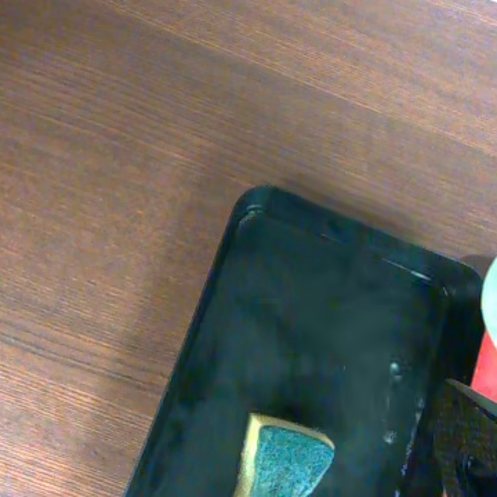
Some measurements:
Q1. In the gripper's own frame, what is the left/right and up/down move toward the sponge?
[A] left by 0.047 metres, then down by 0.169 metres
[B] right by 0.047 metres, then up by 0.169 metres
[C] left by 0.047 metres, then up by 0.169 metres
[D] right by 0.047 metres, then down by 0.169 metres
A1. [D]

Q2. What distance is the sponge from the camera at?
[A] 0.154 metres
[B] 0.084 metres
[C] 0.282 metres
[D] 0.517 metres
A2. [C]

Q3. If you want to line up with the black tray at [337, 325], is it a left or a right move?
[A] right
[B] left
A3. [A]

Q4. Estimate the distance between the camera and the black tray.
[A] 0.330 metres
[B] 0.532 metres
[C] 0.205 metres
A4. [A]

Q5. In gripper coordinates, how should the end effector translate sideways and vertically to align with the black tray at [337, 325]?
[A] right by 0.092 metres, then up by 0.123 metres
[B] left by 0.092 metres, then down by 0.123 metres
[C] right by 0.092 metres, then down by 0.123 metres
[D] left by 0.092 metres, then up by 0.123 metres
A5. [C]

